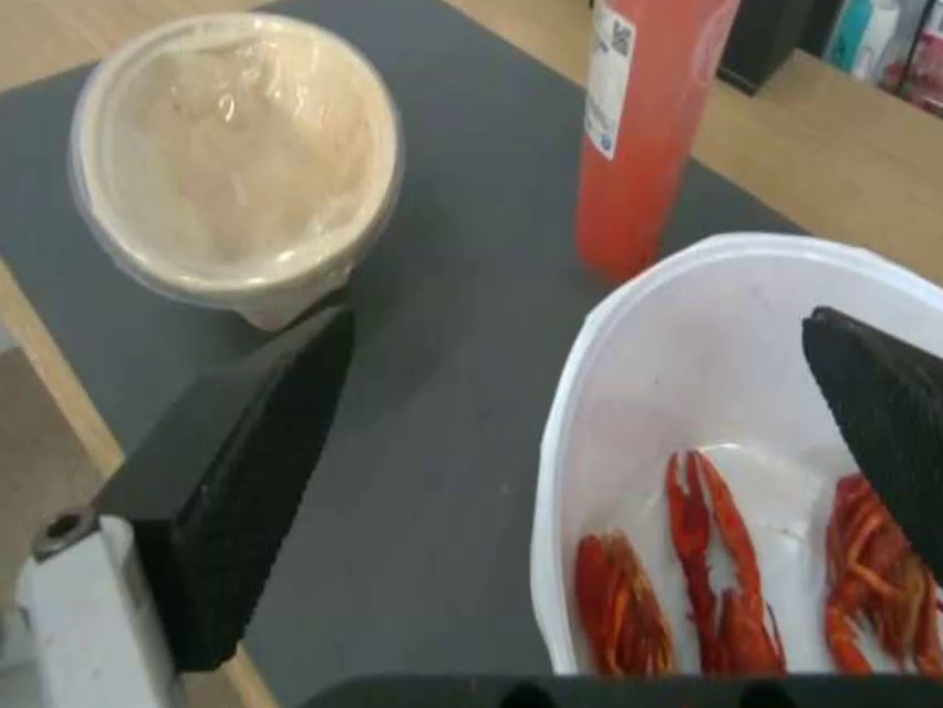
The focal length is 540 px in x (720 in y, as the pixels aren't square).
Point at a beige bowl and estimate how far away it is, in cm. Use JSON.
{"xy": [238, 137], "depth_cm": 33.0}
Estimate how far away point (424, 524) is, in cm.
24.0
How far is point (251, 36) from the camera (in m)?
0.351
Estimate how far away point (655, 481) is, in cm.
26.3
